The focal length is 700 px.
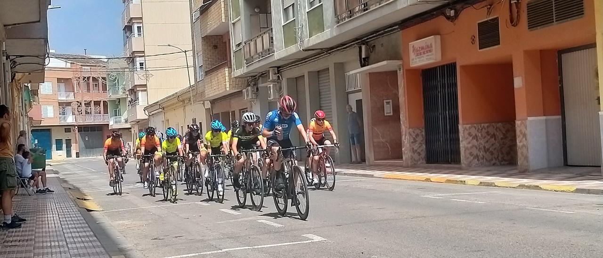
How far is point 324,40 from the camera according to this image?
23.2 m

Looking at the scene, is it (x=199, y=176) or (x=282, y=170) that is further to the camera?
(x=199, y=176)

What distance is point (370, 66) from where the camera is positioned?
70.8ft

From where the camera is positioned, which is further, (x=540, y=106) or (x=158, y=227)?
(x=540, y=106)

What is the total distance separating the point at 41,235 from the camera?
10.1 meters

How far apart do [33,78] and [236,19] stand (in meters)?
10.3

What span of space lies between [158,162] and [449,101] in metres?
8.50

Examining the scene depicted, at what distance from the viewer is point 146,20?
2542 inches

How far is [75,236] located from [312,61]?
18423 millimetres

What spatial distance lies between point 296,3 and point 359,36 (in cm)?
378

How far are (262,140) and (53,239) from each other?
3721 millimetres

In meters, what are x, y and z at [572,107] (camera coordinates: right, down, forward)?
(6.22, -0.49, 15.97)

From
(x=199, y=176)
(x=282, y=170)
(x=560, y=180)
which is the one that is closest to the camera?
(x=282, y=170)

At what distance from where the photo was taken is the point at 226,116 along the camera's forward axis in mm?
40625

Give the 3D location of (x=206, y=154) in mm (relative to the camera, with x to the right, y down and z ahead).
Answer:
(-2159, 573, 15836)

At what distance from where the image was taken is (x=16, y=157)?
58.1ft

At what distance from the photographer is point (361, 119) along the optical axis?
25.0 m

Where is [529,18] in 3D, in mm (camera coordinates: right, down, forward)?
(5083, -2471, 15508)

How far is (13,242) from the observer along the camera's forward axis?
9.38 m

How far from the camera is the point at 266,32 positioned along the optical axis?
28578 mm

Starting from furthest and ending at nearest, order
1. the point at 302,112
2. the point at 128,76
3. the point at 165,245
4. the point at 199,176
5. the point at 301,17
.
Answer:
the point at 128,76 → the point at 302,112 → the point at 301,17 → the point at 199,176 → the point at 165,245

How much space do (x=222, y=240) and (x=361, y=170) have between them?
12.5 metres

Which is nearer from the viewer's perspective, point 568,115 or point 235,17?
point 568,115
